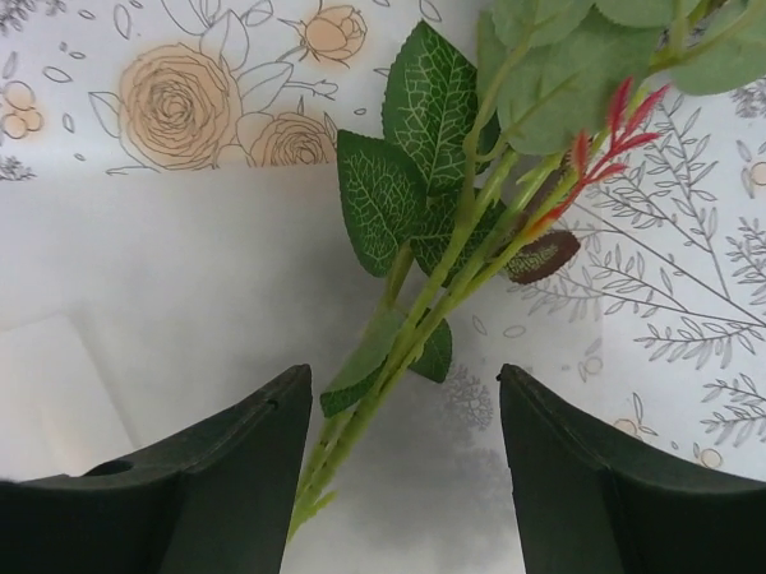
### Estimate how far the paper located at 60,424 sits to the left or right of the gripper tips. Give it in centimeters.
12.0 to the left

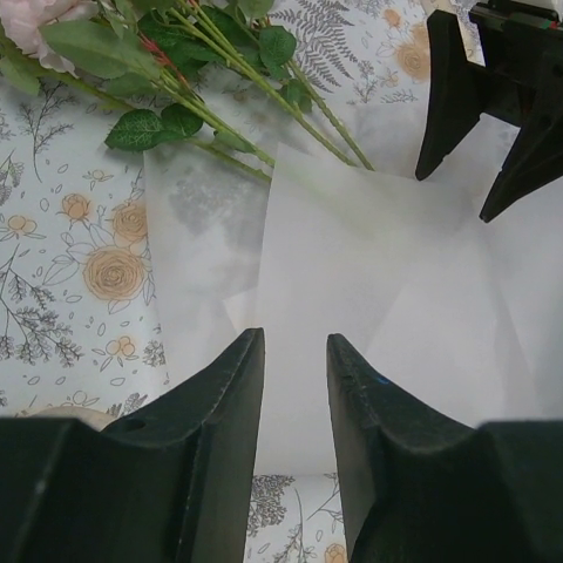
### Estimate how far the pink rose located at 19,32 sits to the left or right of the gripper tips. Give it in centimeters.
17.5 to the left

